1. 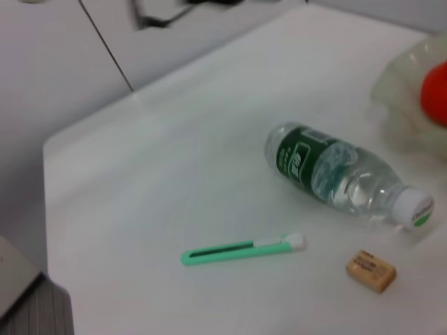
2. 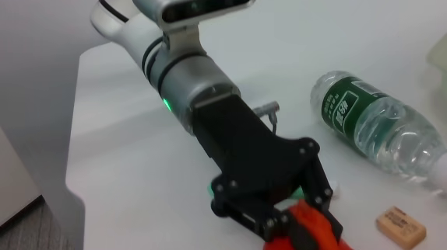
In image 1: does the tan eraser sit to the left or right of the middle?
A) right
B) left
A)
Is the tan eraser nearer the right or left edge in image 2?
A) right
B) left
A)
